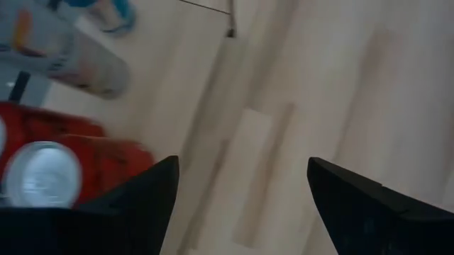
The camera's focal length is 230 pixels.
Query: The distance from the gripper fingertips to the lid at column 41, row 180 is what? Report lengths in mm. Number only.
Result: 147
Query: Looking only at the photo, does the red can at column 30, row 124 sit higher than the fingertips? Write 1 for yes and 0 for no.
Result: 1
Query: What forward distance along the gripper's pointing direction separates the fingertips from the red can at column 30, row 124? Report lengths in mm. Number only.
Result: 74
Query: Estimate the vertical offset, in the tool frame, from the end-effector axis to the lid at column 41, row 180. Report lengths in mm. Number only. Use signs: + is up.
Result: -31
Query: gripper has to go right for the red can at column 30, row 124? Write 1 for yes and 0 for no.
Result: 0
